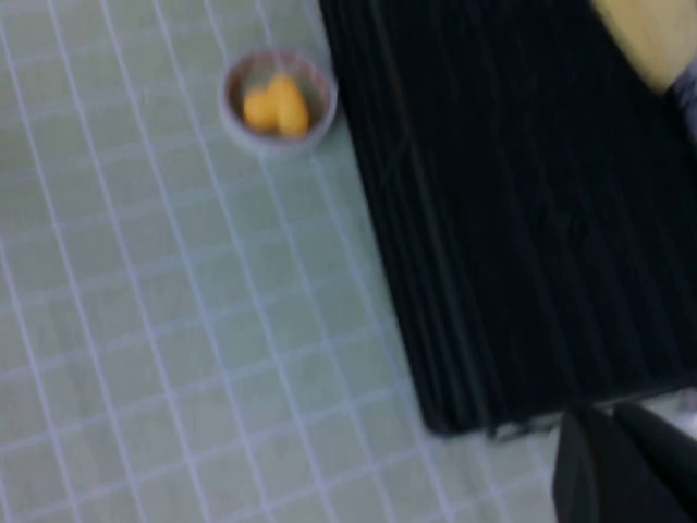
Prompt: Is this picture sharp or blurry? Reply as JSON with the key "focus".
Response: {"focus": "blurry"}

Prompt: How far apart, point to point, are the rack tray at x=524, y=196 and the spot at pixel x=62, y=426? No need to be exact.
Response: Estimated: 390 millimeters.

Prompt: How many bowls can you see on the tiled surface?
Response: There is one bowl on the tiled surface.

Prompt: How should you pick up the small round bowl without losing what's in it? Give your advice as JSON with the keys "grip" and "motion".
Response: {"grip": "hold it gently but firmly by the rim", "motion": "lift slowly and keep it level so the contents don't fall out"}

